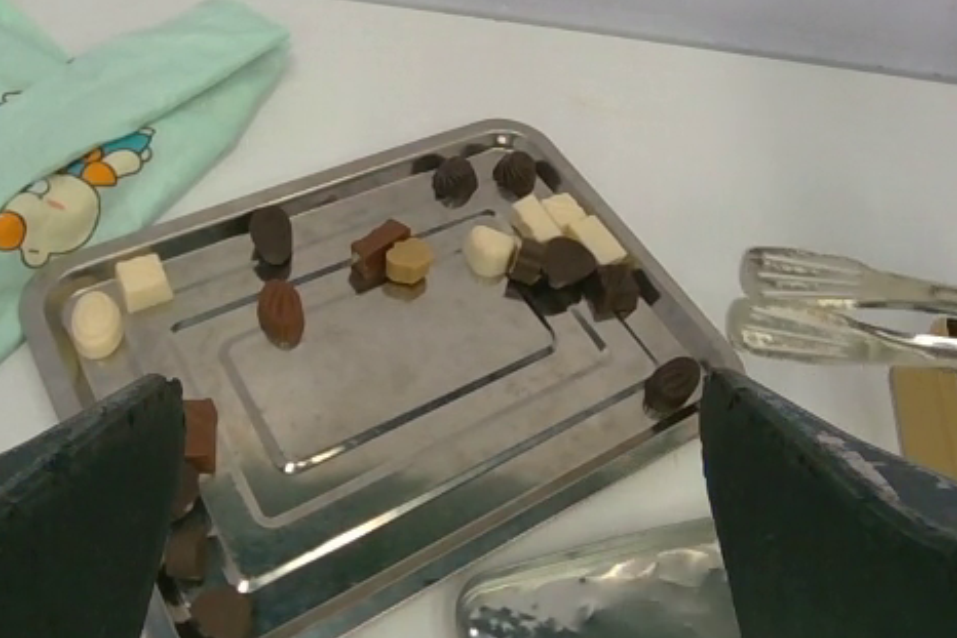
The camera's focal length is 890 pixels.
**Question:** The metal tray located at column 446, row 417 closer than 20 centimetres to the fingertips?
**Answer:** Nope.

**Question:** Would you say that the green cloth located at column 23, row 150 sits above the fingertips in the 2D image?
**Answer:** Yep.

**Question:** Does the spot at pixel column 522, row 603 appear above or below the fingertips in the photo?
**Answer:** Below.

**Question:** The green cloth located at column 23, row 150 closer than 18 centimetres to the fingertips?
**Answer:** Nope.

